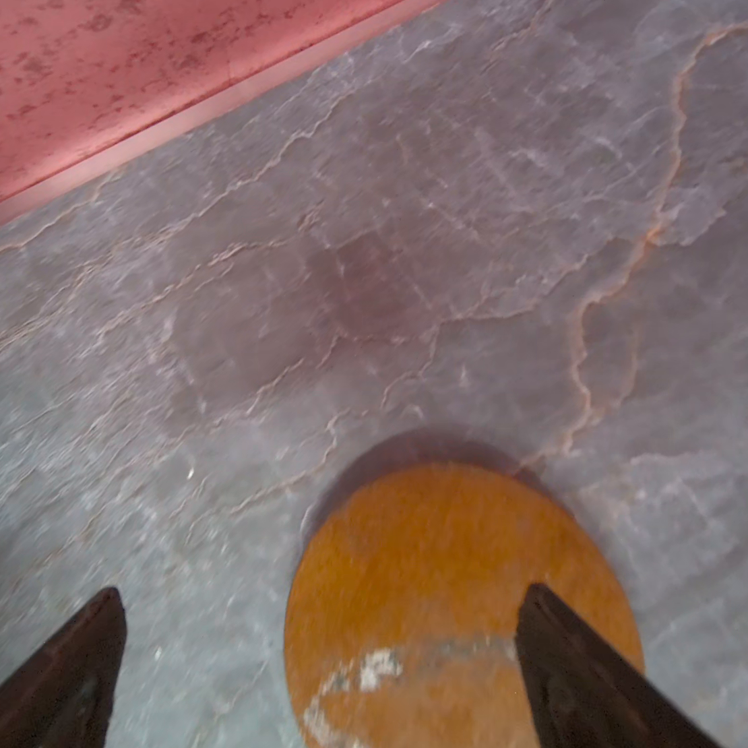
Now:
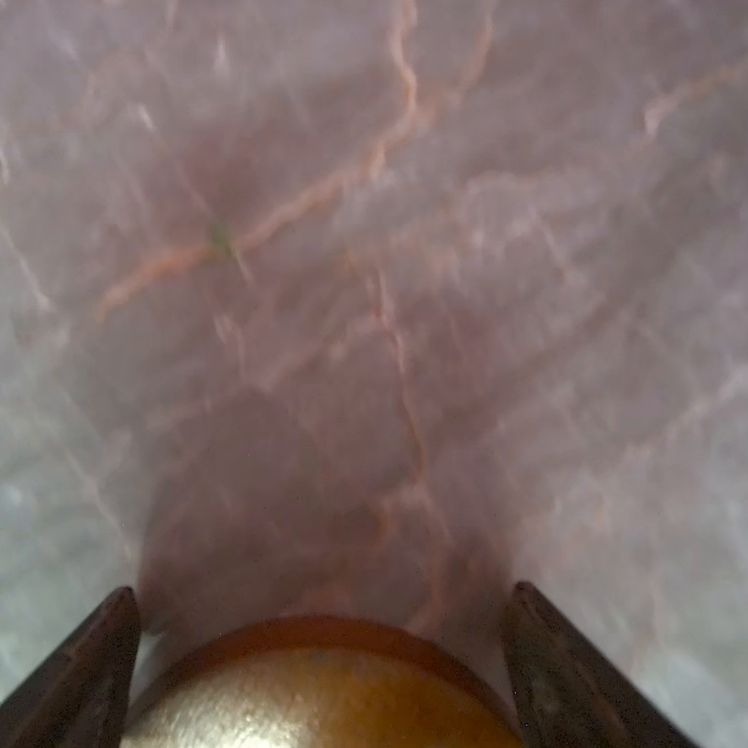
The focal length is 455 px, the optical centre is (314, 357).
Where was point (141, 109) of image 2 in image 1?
[416, 406]
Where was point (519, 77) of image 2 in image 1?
[658, 391]
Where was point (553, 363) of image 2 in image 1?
[706, 584]
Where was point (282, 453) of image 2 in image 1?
hidden
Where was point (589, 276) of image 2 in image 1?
[725, 524]
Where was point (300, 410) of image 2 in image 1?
hidden
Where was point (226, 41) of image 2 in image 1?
[466, 367]
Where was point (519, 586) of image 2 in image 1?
on the gripper
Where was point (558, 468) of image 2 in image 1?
[720, 662]
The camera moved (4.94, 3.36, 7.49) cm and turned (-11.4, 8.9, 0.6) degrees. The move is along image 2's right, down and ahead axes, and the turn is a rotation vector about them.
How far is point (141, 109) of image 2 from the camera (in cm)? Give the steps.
Match in image 1: (416, 406)
Lens distortion: small, but non-square pixels can throw off triangulation
Estimated depth ≈ 10.1 cm
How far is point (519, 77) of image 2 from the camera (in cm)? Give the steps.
Match in image 1: (658, 391)
Lens distortion: small, but non-square pixels can throw off triangulation
Estimated depth ≈ 9.8 cm
